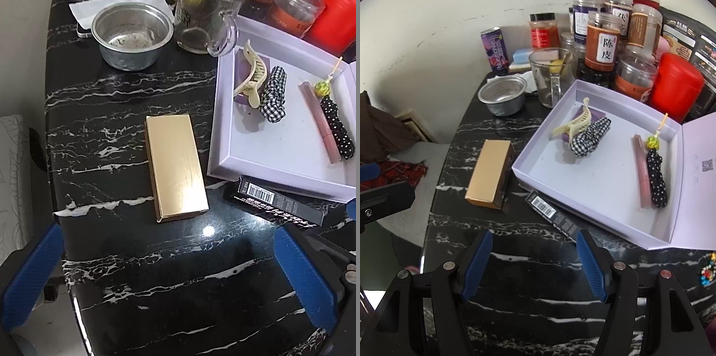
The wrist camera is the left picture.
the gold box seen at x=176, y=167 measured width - 47 millimetres
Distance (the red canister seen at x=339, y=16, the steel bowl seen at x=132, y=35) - 331 millimetres
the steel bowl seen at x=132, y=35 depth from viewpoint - 329 millimetres
